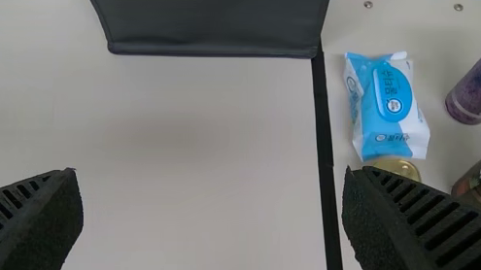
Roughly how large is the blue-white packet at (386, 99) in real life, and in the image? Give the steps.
True span ≈ 12.8 cm
Endpoints: (381, 56), (393, 155)
Span in pixels = √((393 − 381)² + (155 − 56)²) = 100 px
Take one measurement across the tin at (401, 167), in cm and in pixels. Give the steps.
True span ≈ 4.6 cm
Endpoints: (379, 159), (418, 173)
Span in pixels = √((418 − 379)² + (173 − 159)²) = 41 px
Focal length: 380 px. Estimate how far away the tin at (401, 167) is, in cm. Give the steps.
Distance = focal length × true span / span in pixels = 380 × 4.6 / 41 = 42.6 cm
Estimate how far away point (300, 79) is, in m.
0.529
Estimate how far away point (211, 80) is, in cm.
52.6
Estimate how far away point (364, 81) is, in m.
0.467
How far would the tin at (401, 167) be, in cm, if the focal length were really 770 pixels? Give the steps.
Distance = focal length × true span / span in pixels = 770 × 4.6 / 41 = 86.4 cm
